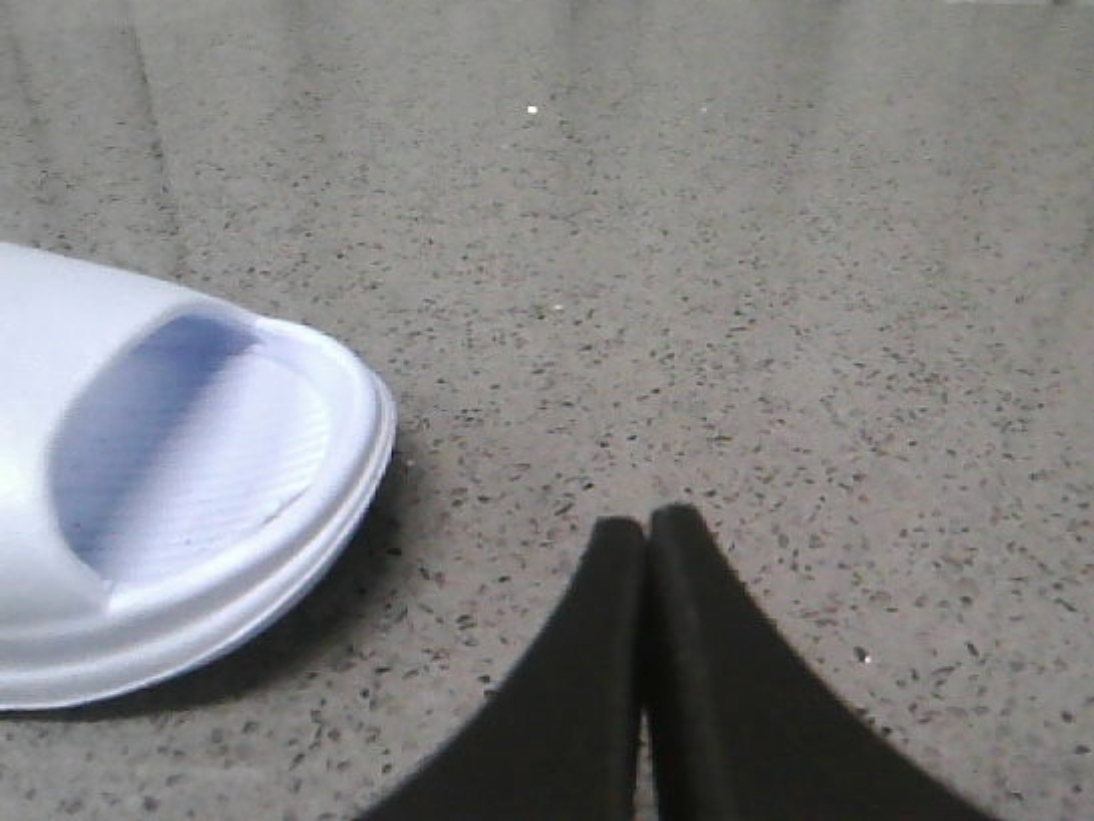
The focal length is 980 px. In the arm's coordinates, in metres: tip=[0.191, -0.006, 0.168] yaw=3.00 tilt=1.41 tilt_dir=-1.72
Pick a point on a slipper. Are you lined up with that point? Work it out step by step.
Slipper: at (197, 444)
Where the gripper would land if it went straight down: below the image
Offset right in the image ≈ -0.088 m
Offset up in the image ≈ 0.074 m
Image right, in the arm's axes = (cos(yaw), sin(yaw)) = (cos(3.00), sin(3.00)) = (-0.990, 0.141)
Image up, in the arm's axes = (-sin(yaw), cos(yaw)) = (-0.141, -0.990)
Move = offset right × image right + offset up × image up = -0.088 × (-0.990, 0.141) + 0.074 × (-0.141, -0.990) = (0.077, -0.086) m
Goal = tip + move = (0.191, -0.006) + (0.077, -0.086) = (0.268, -0.092) m
Length of the move = √(0.077² + (-0.086)²) = 0.115 m
Lined up (within 0.02 m)? 0.115 ≥ 0.02, so no
